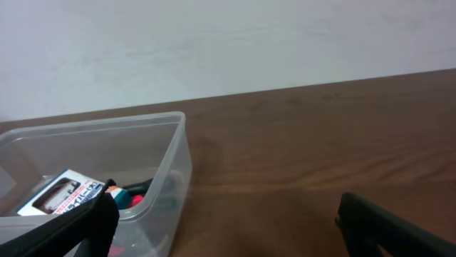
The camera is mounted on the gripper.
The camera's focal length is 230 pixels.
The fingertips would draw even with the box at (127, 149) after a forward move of 258 mm.
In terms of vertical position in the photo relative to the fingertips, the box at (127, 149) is further up.
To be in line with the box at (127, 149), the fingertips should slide 165 mm left.
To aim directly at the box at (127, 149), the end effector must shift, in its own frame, down.
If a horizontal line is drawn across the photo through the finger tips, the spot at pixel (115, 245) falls below it.
